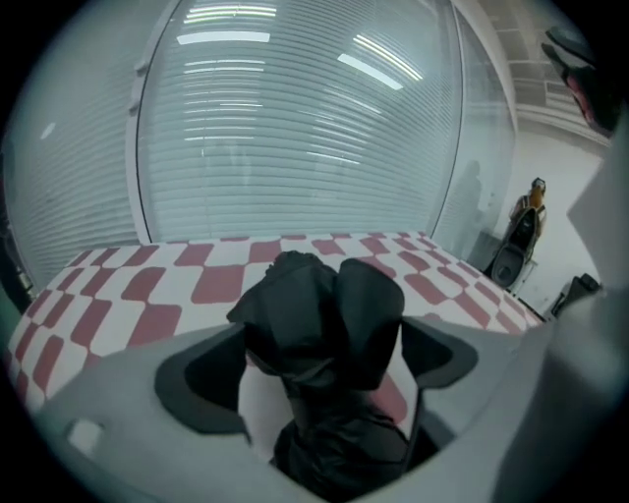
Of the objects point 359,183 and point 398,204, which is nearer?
point 359,183

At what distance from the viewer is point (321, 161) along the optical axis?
13.64 inches

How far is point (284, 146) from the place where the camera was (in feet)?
0.979

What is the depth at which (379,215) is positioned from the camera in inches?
19.70

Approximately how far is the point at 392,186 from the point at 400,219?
154mm

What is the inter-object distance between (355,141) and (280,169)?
22.0cm

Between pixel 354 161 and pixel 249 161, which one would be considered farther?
pixel 354 161

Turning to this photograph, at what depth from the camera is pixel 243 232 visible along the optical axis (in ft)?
1.151

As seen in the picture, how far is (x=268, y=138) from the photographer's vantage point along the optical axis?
277 mm

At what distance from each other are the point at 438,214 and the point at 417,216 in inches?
8.83

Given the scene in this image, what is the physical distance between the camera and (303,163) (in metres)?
0.333

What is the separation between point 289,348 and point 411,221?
2.273ft

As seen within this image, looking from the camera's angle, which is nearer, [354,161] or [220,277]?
[220,277]

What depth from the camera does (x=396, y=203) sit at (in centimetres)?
50.5

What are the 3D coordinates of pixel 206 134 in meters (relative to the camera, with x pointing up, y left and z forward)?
(0.248, 0.235, 0.221)

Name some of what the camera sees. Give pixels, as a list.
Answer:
- umbrella (319, 325)
- person (531, 221)

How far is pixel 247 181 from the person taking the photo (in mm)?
303

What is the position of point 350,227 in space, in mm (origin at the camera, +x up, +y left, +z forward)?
(77, -107, 474)
